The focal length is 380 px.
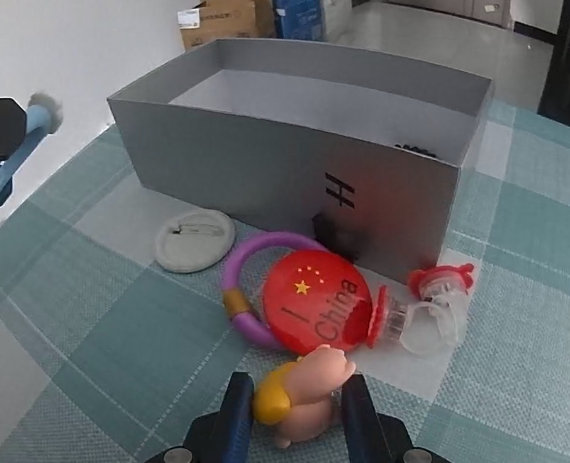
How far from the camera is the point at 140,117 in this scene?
17.7cm

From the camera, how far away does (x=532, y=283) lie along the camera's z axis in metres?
0.14

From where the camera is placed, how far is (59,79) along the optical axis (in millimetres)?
849

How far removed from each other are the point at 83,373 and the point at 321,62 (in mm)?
206

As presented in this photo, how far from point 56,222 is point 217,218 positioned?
11.5 centimetres

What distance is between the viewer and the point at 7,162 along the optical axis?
0.09 m

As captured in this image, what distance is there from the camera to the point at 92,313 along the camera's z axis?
15.9cm

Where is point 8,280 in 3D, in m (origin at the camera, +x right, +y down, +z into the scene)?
(-0.168, 0.023, 0.183)

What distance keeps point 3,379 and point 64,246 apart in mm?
85

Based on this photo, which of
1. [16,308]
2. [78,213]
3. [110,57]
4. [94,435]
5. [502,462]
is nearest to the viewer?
[502,462]

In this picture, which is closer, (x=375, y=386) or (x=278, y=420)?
(x=278, y=420)

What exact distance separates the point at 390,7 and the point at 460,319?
2527mm

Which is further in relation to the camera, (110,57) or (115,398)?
(110,57)

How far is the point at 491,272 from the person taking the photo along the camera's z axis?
15.1cm

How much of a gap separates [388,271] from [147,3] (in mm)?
1193

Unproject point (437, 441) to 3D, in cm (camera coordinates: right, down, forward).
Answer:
(5.1, 6.9, 10.4)

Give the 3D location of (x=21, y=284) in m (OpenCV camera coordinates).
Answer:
(-0.153, 0.025, 0.179)

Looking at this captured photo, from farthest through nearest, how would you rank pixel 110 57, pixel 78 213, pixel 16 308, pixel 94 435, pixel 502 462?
pixel 110 57, pixel 78 213, pixel 16 308, pixel 94 435, pixel 502 462

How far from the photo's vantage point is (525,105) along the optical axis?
1099 millimetres

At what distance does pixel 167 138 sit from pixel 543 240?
0.639ft

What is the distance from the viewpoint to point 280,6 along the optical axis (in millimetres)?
1139

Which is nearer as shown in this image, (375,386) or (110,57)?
(375,386)

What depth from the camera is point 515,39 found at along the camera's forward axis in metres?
1.68
